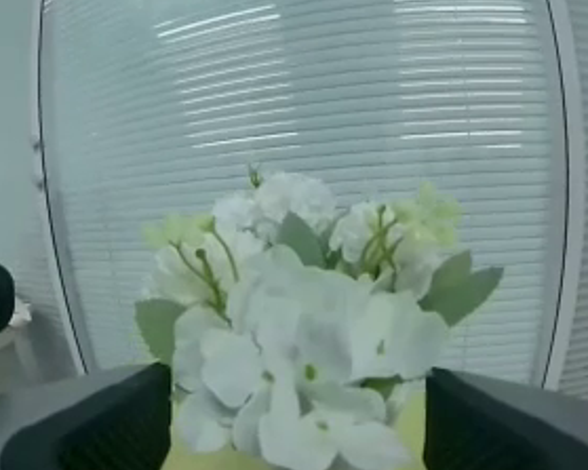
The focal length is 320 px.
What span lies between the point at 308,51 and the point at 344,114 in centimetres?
12.8

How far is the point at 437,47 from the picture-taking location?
0.443 m

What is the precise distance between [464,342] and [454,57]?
506 millimetres

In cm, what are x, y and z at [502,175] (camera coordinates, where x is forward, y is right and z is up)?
(46.7, 34.7, 9.4)

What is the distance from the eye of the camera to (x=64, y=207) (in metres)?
0.689

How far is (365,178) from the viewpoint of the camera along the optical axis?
52.2 cm

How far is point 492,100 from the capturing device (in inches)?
17.44

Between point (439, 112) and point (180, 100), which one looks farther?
point (180, 100)

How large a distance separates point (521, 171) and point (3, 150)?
122.8 cm

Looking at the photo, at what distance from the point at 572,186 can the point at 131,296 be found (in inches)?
35.98

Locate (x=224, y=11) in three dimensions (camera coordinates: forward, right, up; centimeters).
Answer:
(50.4, -13.0, 41.7)

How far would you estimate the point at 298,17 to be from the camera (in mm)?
481

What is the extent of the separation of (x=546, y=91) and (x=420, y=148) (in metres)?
0.243

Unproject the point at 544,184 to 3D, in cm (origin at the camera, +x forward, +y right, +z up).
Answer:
(45.2, 42.4, 7.9)

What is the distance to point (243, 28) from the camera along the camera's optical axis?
505 millimetres

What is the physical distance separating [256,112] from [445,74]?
13.03 inches

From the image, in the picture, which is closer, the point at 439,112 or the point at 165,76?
the point at 439,112

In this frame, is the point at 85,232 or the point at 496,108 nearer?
the point at 496,108

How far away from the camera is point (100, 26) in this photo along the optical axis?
1.839 ft

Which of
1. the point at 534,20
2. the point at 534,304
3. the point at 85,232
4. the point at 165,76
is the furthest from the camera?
the point at 85,232

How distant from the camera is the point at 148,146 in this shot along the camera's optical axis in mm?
600

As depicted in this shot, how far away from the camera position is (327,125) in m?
0.516

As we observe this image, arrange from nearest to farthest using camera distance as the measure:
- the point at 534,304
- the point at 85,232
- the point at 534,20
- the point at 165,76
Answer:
the point at 534,20 < the point at 534,304 < the point at 165,76 < the point at 85,232
